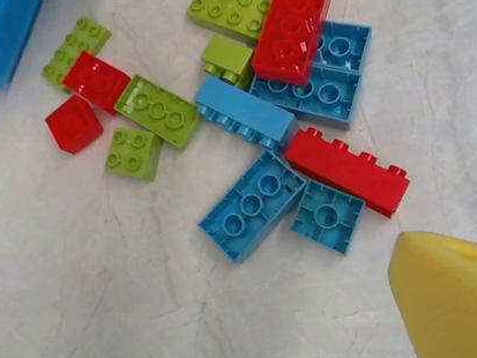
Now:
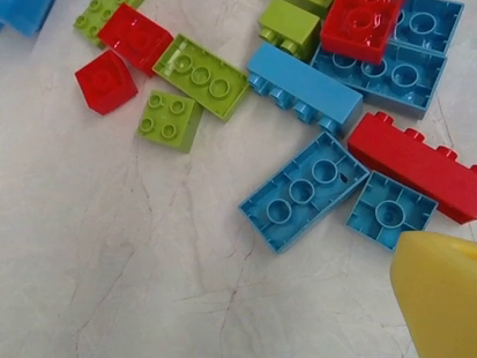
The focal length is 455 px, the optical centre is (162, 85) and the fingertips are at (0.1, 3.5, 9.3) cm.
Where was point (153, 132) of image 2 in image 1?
[119, 165]
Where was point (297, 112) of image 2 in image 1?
[241, 135]
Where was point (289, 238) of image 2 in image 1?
[244, 248]
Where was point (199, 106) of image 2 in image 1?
[158, 138]
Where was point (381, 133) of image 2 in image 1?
[312, 146]
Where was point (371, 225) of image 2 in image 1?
[315, 228]
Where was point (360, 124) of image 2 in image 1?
[294, 140]
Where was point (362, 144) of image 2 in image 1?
[297, 158]
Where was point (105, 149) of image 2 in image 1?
[78, 185]
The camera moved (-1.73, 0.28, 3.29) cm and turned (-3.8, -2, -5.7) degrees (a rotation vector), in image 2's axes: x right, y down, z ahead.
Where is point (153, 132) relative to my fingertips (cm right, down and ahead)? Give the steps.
Match in image 1: (119, 165)
Lens distortion: small
Without the rotation = (119, 165) rotated by (3.8, 2, 5.7) degrees = (129, 130)
Parallax in x = 129 - 153 = -24 px
Pixels from centre = 129 - 162 = -33 px
Depth = (focal length * move right - pixels from centre * move ahead) / parallax = (455 * (-1.73) - (-33) * 3.29) / (-24) = (-787.15 - (-108.57)) / (-24) = -678.58 / (-24) = 28.3 cm
Right of the camera = (x - centre x) * depth / focal length = (153 - 162) * 28.3 / 455 = -0.6 cm
Down from the camera = (y - centre y) * depth / focal length = (132 - 85) * 28.3 / 455 = 2.9 cm
From the fingertips = (right, down, depth) - fingertips = (-0.6, 2.9, 28.3) - (0.1, 3.5, 9.3) = (-0.7, -0.6, 19.0) cm
Is that point where the fingertips would close? no
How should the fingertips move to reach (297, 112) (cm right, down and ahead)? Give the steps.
Match in image 1: (241, 135)
Lens distortion: small
Without the rotation = (241, 135) rotated by (3.8, 2, 5.7) degrees = (253, 113)
Parallax in x = 253 - 297 = -44 px
Pixels from centre = 253 - 162 = 91 px
Depth = (focal length * move right - pixels from centre * move ahead) / parallax = (455 * (-1.73) - 91 * 3.29) / (-44) = (-787.15 - 299.39) / (-44) = -1086.54 / (-44) = 24.7 cm
Right of the camera = (x - centre x) * depth / focal length = (297 - 162) * 24.7 / 455 = 7.3 cm
Down from the camera = (y - centre y) * depth / focal length = (112 - 85) * 24.7 / 455 = 1.5 cm
From the fingertips = (right, down, depth) - fingertips = (7.3, 1.5, 24.7) - (0.1, 3.5, 9.3) = (7.2, -2.0, 15.4) cm
Is that point where the fingertips would close? no
